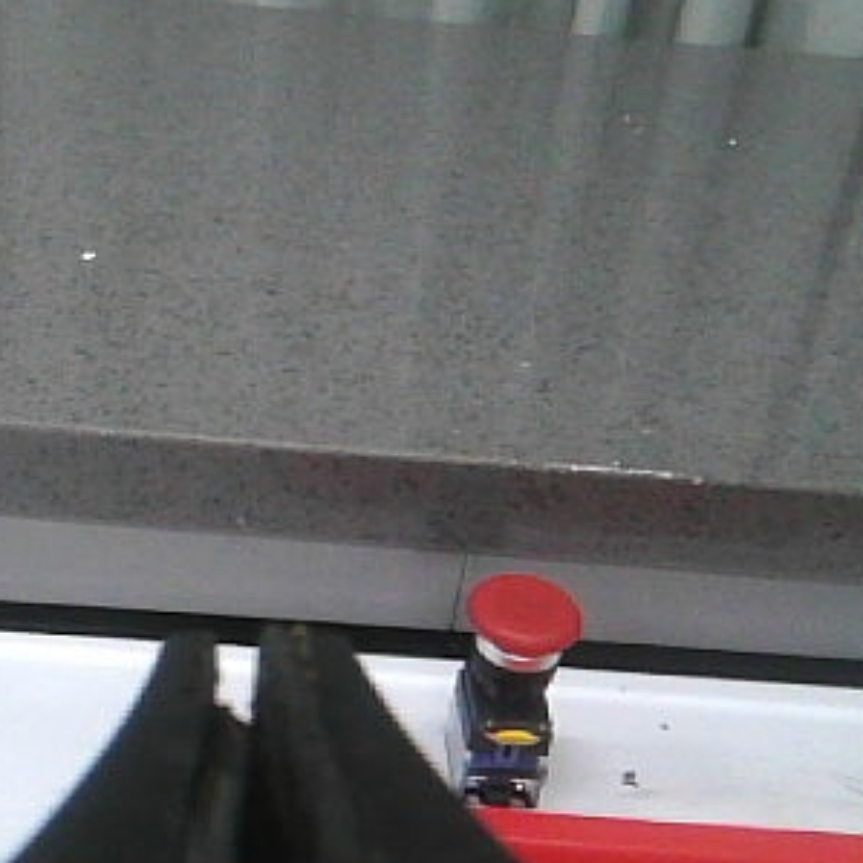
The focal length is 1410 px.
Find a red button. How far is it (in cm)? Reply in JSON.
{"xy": [520, 613], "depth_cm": 47.8}
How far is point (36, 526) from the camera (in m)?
0.540
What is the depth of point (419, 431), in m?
0.537
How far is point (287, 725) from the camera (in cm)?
10.4
